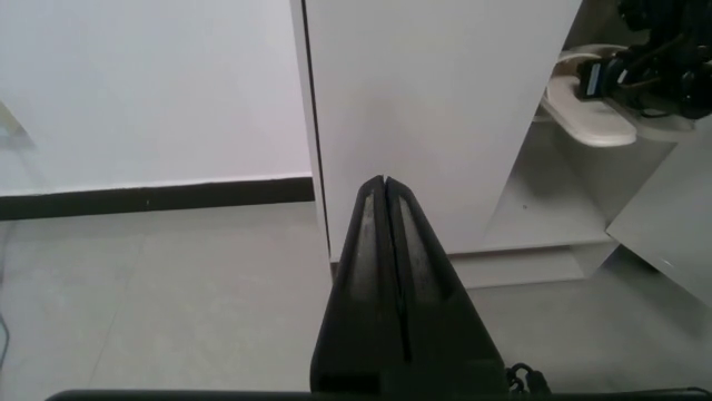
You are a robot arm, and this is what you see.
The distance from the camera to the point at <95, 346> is 55.7 cm.
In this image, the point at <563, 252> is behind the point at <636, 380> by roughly 11.0 cm.
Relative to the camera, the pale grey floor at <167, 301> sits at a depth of 60.1 cm.
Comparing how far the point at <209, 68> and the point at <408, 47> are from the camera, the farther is the point at <209, 68>.
